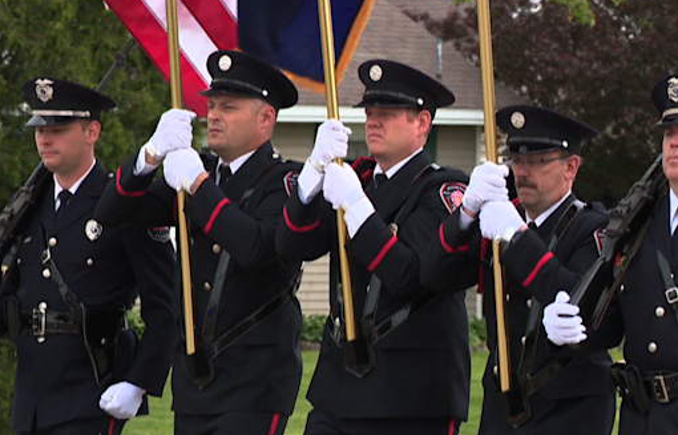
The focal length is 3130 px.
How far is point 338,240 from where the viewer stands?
13.3 m

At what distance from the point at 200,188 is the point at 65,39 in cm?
1281

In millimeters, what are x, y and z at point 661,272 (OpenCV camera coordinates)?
(1226, 207, 11893)

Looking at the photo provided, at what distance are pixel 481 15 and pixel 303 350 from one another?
28.0 meters

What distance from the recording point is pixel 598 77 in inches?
1885

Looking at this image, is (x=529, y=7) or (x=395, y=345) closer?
(x=395, y=345)

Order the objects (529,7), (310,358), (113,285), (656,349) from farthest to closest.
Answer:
(529,7)
(310,358)
(113,285)
(656,349)

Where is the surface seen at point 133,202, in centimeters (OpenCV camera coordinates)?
(-90, -6, 1371)

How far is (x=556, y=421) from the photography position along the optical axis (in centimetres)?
1252

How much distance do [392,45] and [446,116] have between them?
3310mm

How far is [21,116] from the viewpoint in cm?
2622

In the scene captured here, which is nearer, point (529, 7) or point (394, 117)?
point (394, 117)

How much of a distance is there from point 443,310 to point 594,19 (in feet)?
105

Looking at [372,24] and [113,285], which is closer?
[113,285]

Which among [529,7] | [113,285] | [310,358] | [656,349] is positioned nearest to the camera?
[656,349]

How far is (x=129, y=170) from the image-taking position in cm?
1357

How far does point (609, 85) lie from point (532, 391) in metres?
35.7

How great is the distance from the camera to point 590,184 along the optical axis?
50.6 m

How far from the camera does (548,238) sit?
42.4 feet

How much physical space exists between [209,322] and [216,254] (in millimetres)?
304

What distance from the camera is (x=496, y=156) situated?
41.2 ft

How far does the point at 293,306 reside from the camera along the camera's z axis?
45.1ft

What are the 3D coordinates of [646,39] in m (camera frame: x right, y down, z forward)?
(4.65, -2.69, 47.24)
